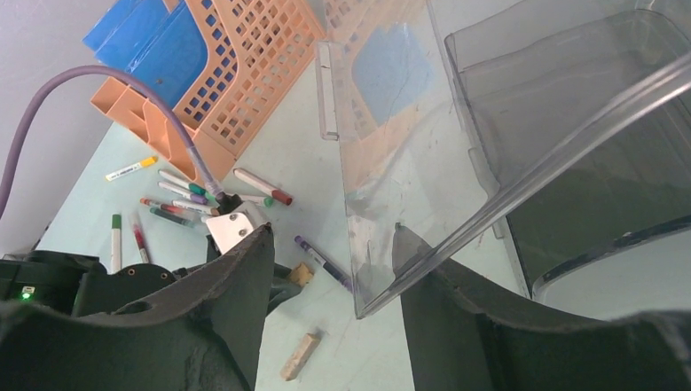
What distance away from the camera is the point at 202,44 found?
1.882 feet

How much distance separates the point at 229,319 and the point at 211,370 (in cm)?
1.3

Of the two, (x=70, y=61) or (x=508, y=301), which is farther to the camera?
(x=70, y=61)

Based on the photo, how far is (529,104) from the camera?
326 mm

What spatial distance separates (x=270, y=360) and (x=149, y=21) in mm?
555

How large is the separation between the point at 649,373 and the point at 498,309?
0.039 meters

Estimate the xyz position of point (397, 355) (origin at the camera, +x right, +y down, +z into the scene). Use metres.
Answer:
(0.054, 0.165, 0.397)

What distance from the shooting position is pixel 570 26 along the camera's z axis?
0.331 meters

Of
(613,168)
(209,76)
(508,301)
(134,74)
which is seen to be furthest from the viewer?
(209,76)

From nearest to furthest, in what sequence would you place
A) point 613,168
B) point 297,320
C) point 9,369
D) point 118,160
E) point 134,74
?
1. point 9,369
2. point 613,168
3. point 297,320
4. point 134,74
5. point 118,160

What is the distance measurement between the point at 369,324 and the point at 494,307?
366 mm

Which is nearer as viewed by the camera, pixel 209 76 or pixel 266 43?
pixel 266 43

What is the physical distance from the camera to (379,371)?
398 millimetres

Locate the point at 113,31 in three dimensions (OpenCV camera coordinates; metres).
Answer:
(-0.378, -0.268, 0.607)

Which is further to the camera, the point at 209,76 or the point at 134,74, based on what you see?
the point at 209,76

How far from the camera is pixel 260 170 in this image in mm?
577

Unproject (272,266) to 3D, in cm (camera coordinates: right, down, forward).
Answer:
(-2.8, 2.7, 14.6)

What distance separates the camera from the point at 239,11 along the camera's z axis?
505 millimetres

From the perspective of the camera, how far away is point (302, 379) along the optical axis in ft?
1.396

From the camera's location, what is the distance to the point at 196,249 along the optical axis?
1.849 ft

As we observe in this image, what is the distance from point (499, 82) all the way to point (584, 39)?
83 mm

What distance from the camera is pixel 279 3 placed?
541 mm

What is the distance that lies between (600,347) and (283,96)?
0.619m
